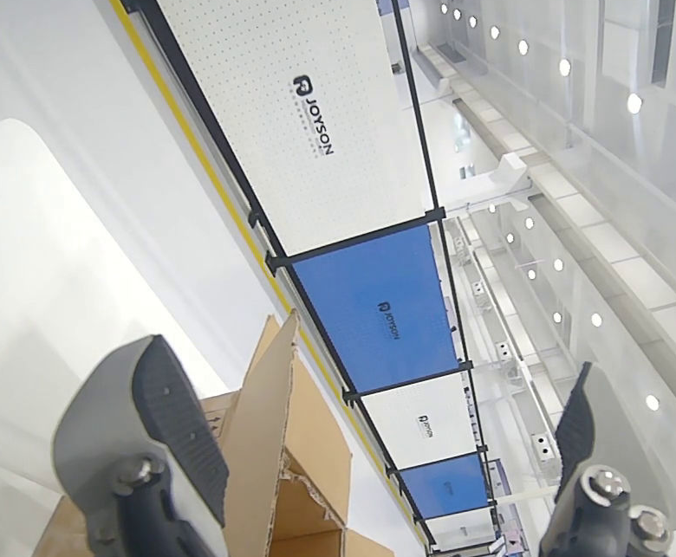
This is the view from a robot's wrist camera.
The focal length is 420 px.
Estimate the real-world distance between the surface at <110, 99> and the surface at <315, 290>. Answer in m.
~1.60 metres.
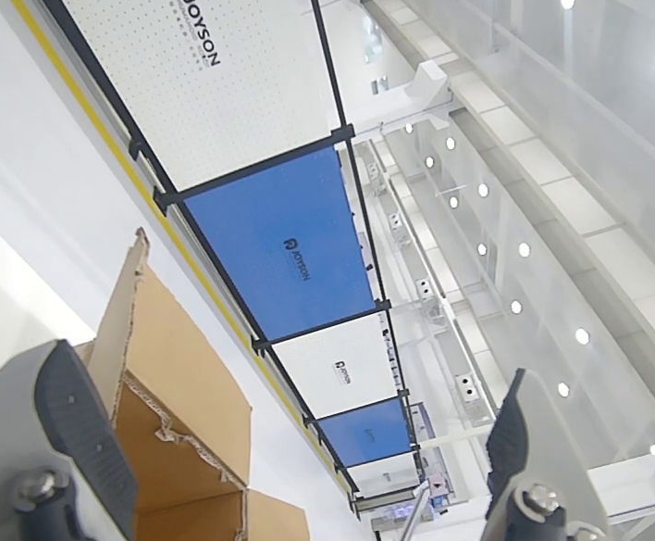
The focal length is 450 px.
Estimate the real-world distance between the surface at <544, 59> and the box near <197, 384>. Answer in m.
~10.54 metres.
